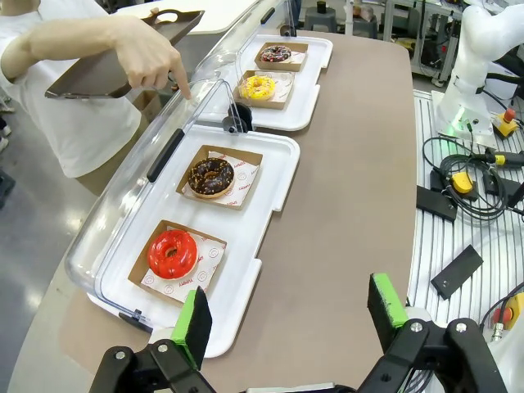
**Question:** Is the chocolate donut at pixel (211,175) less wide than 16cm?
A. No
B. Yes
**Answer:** B

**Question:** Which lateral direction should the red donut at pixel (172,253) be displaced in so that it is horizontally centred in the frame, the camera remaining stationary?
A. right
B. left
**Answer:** A

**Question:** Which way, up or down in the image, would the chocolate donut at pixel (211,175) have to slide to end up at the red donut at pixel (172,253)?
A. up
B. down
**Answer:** B

